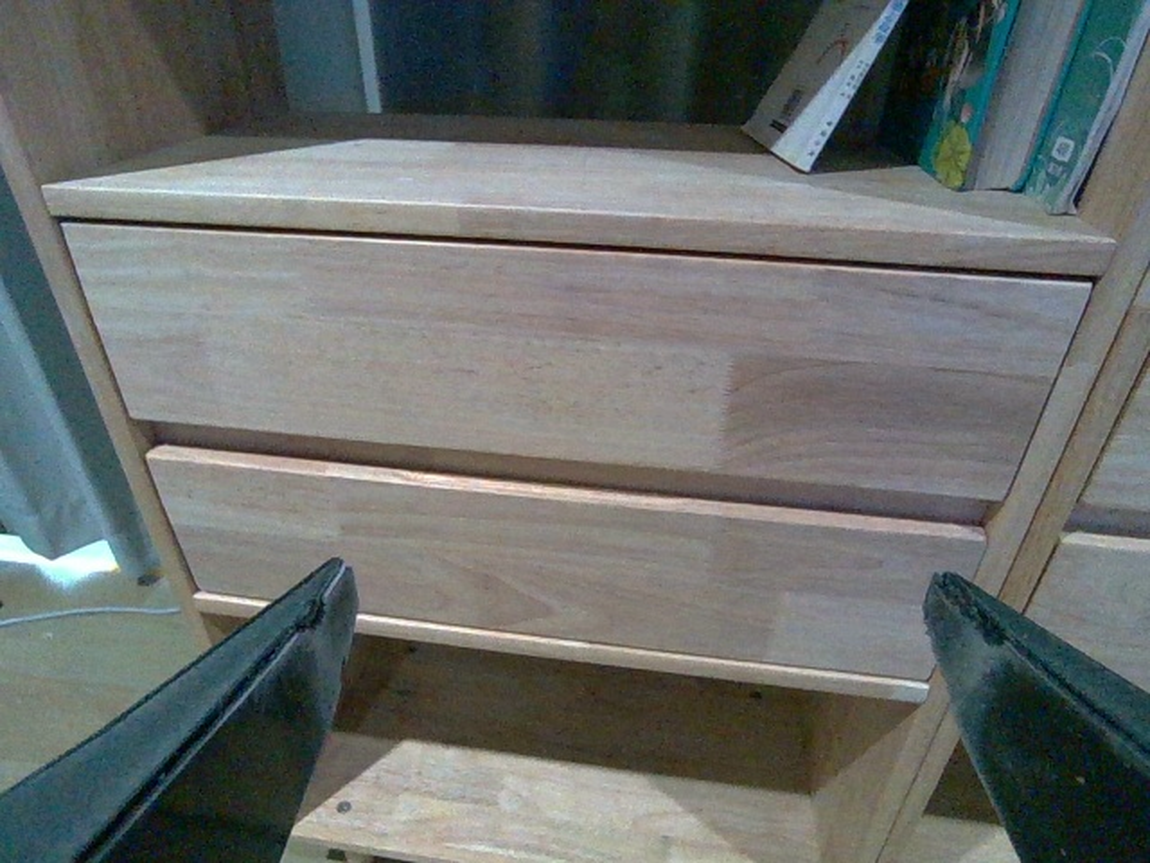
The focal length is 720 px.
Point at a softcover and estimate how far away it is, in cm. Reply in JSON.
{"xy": [825, 87], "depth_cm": 44.5}
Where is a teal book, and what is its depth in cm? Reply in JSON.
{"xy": [980, 92], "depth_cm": 38.4}
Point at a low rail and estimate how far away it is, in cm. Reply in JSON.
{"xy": [541, 791], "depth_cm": 76.7}
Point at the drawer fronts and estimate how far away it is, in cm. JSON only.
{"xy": [559, 360], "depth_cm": 40.5}
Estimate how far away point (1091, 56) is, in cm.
34.5
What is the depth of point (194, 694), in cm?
7.2
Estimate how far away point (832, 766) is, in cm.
70.9
